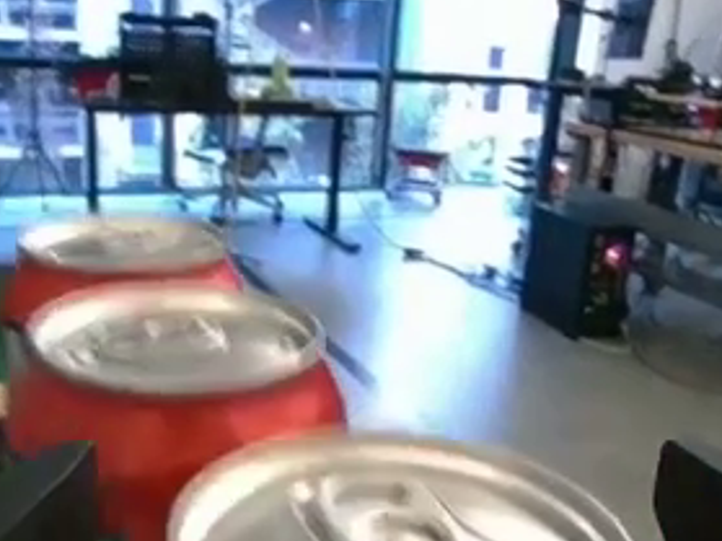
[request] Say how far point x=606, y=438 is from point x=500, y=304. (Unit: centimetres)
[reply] About 124.8 centimetres.
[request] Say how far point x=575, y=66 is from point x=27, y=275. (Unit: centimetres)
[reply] About 408.6 centimetres.
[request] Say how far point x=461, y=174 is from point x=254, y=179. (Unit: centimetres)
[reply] About 120.7 centimetres.
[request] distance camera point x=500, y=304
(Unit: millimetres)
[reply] About 3808 millimetres.
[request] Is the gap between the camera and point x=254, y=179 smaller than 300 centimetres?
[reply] Nope.
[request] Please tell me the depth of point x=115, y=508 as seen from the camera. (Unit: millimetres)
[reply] About 133 millimetres.
